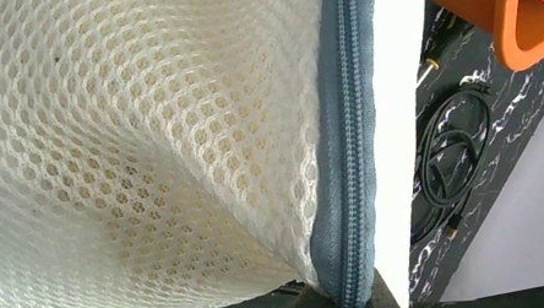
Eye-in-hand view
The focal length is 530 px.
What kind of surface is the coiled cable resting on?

A black, marble-patterned surface with white veins

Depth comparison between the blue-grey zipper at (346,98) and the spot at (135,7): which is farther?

the spot at (135,7)

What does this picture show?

A close view of white mesh fabric with a blue-grey zipper along its edge, with a coiled black cable and part of an orange object off to the right.

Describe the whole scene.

White mesh fabric with a blue-grey zipper fills most of the view, and a plain white strip runs alongside it. To the right, a coiled black cable lies on a black surface with white marble-like veins, near part of an orange object. Dark parts that look like a gripper show at the bottom edge.

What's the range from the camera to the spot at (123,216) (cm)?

15.6 centimetres

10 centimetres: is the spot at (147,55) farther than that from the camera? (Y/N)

Y

